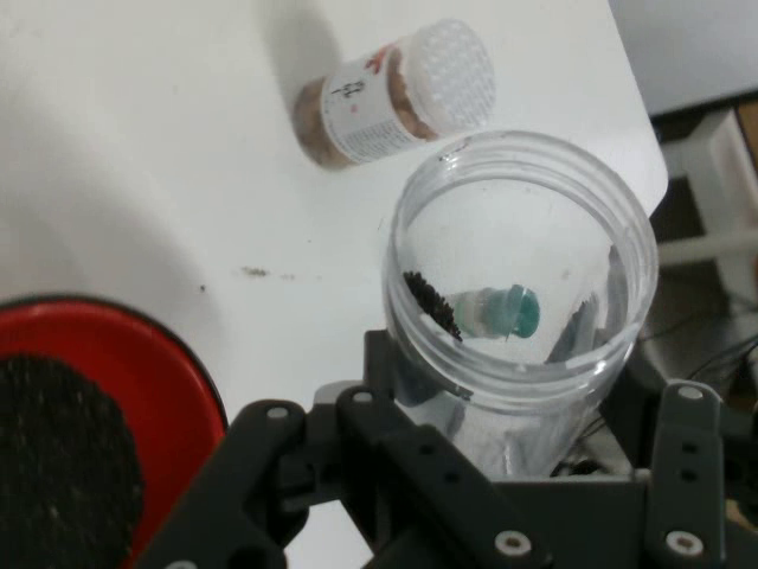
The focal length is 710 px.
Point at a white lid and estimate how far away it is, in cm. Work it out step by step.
Location: (448, 70)
Opposite edges: (434, 24), (464, 129)
Span in pixels = √((464 − 434)² + (129 − 24)²) = 109 px
Real span ≈ 6.0 cm
Depth = focal length × real span / span in pixels = 710 × 6.0 / 109 = 39.1 cm
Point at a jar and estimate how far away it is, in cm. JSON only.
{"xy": [422, 89], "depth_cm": 39.8}
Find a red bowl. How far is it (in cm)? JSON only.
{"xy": [137, 362], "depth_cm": 34.6}
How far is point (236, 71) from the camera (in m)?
0.450
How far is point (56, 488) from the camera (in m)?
0.342
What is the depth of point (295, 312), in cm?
46.6
